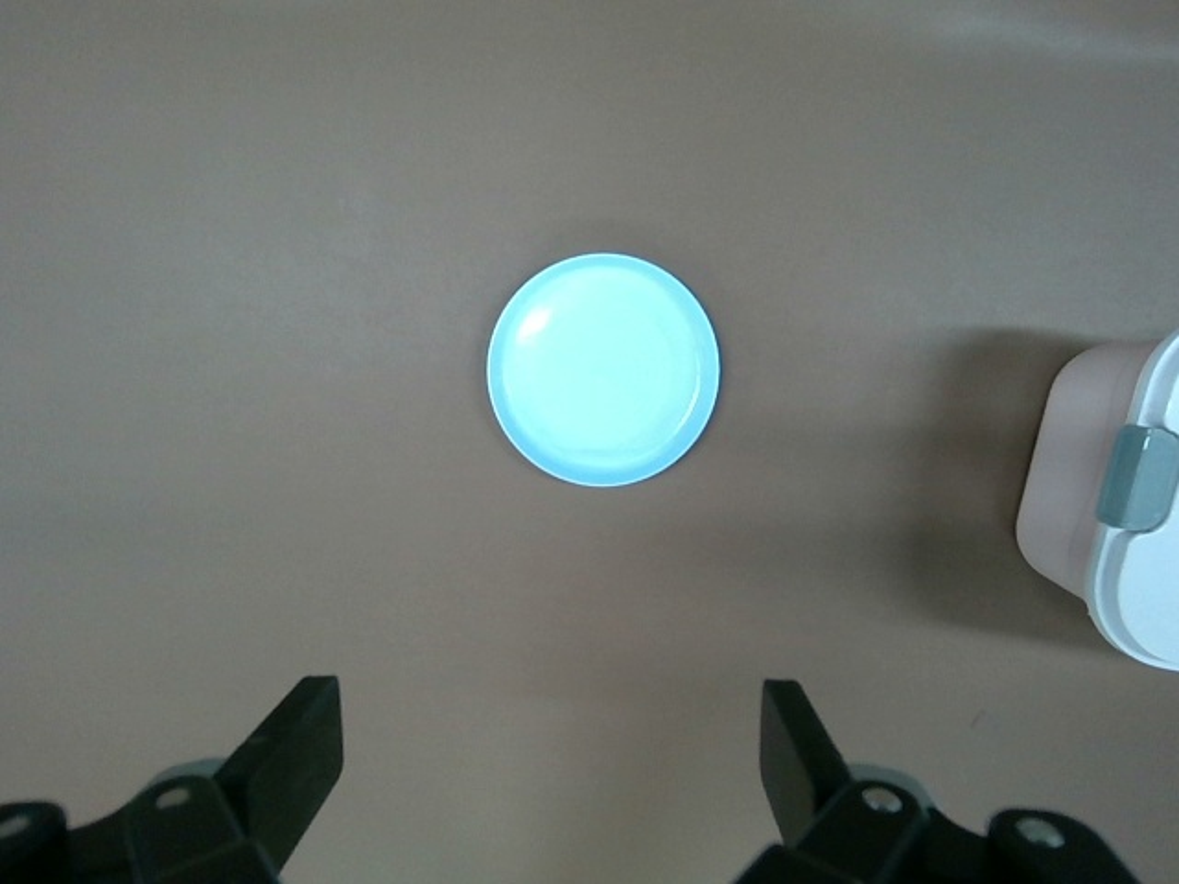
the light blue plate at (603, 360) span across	18.6 cm
